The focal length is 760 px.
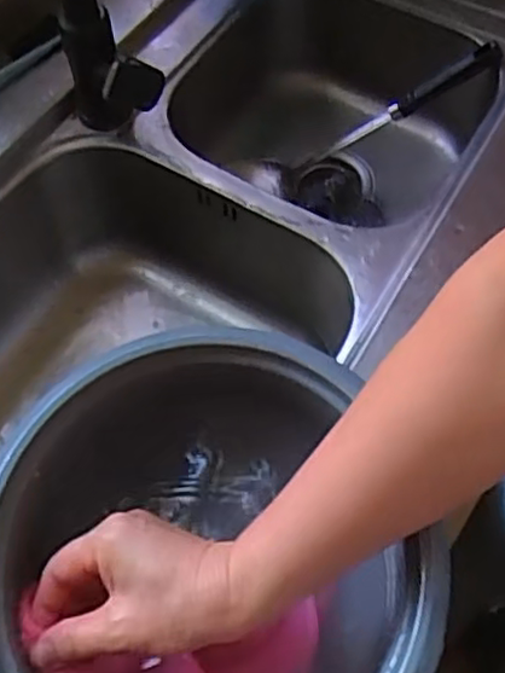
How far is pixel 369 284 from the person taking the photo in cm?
66.4

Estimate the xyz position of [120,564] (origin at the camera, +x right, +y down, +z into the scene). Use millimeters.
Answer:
(-69, 115, 421)

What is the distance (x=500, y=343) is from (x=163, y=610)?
213 millimetres

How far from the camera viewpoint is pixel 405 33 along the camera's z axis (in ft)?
2.78

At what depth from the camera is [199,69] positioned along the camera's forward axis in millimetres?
863

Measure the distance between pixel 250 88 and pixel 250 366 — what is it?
0.54 m

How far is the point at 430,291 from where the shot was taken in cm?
64.5

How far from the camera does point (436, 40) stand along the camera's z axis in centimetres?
84.9

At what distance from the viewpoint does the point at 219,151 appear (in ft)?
3.15

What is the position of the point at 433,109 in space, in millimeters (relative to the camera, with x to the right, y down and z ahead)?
(205, -260, 832)

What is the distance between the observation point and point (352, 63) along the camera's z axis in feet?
2.93

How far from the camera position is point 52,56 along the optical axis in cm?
75.1

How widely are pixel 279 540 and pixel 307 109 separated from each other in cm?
71.0

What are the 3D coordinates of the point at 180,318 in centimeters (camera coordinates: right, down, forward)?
(-8.2, -2.6, 88.5)

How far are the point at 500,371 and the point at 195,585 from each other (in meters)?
0.19

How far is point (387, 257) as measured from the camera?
684 millimetres
